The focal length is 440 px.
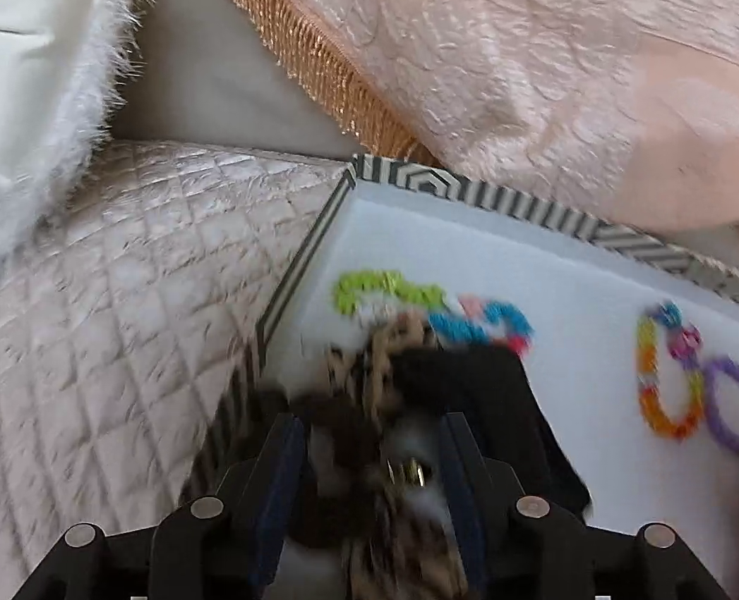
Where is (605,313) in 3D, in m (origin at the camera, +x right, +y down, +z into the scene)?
(0.136, 0.007, 0.224)

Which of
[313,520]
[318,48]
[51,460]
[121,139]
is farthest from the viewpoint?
[121,139]

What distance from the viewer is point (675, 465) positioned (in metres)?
0.17

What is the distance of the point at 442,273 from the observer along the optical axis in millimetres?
233

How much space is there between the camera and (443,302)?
0.22 m

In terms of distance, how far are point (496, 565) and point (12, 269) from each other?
0.33 meters

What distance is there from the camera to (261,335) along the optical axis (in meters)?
0.17

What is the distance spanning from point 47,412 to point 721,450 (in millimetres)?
370

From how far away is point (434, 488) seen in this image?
0.482 ft

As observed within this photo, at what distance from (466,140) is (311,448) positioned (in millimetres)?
195

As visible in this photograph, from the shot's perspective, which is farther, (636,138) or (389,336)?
(636,138)

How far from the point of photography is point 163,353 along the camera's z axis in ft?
0.67

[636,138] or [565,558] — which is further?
[636,138]

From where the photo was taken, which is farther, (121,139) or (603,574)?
(121,139)

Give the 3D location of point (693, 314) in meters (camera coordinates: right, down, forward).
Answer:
(0.213, 0.007, 0.228)

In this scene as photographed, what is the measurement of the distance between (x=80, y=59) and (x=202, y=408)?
8.17 inches

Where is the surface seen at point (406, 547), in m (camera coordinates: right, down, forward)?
(0.013, 0.084, 0.130)

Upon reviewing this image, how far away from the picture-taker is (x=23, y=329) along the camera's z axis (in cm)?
20.4

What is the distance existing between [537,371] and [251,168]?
0.821 feet

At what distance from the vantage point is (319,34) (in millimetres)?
243

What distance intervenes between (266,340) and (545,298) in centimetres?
15.1

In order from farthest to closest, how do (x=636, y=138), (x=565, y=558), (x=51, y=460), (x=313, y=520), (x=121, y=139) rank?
(x=121, y=139) > (x=636, y=138) > (x=51, y=460) > (x=313, y=520) > (x=565, y=558)

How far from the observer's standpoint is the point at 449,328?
0.688 feet
